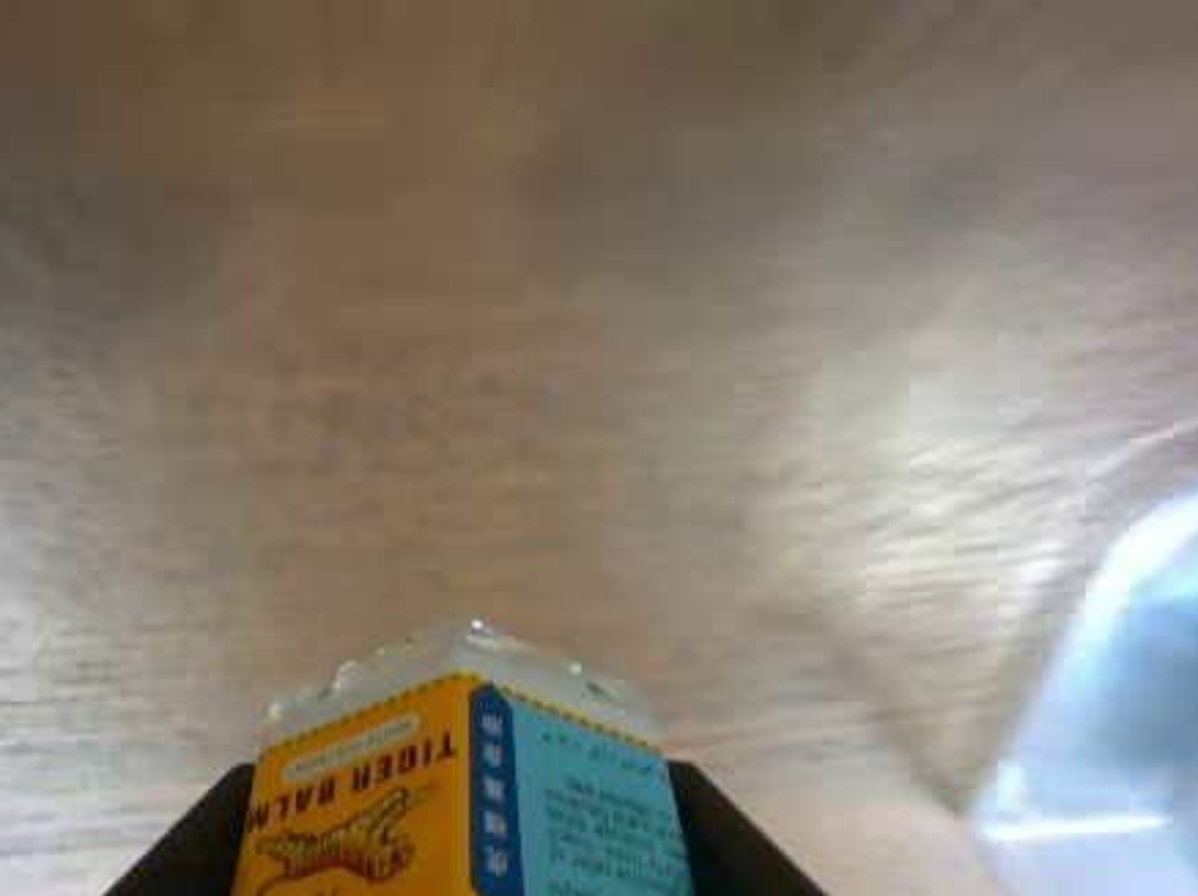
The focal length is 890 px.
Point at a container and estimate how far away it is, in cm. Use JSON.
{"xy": [461, 848], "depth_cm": 6.5}
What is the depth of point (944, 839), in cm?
22.4
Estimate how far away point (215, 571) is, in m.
0.148
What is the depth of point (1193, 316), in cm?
13.8
